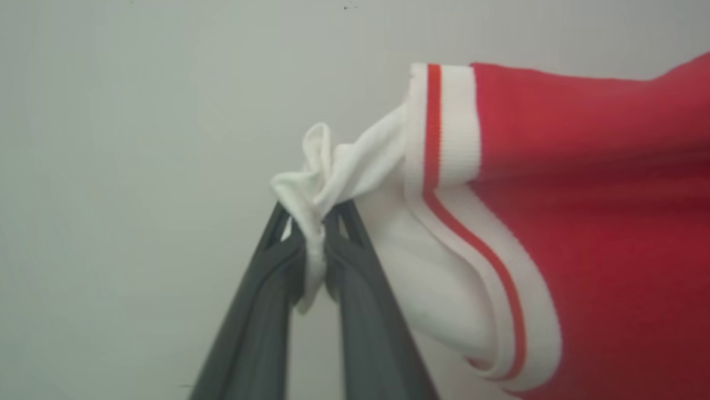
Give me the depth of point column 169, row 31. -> 32.0 centimetres
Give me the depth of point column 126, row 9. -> 30.6 centimetres
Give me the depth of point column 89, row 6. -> 29.5 centimetres
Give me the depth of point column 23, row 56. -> 29.2 centimetres
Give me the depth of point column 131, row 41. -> 31.7 centimetres
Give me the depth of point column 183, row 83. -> 34.2 centimetres
